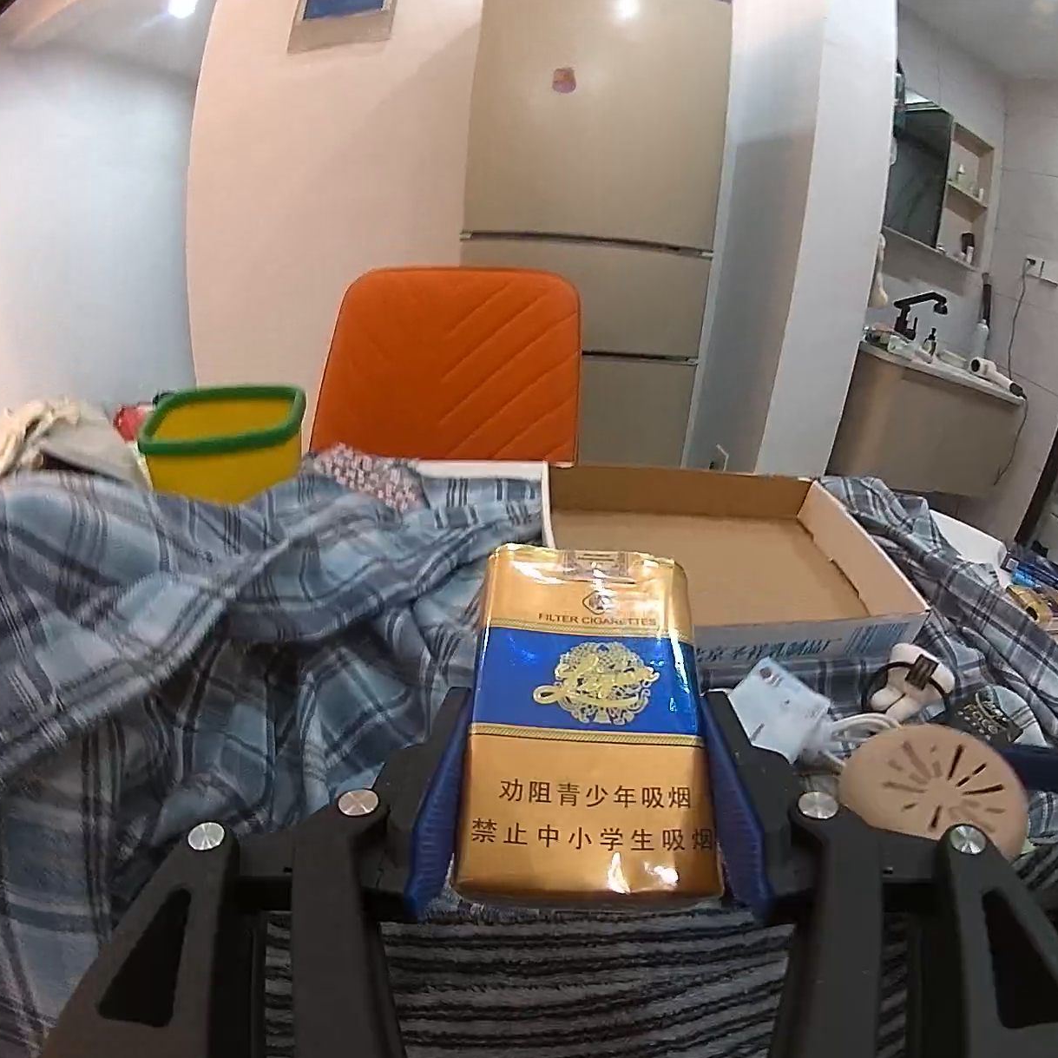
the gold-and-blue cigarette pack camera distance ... 9.5 cm
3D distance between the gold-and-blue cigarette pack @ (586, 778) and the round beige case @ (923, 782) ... 13.9 cm
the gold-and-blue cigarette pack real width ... 4.6 cm
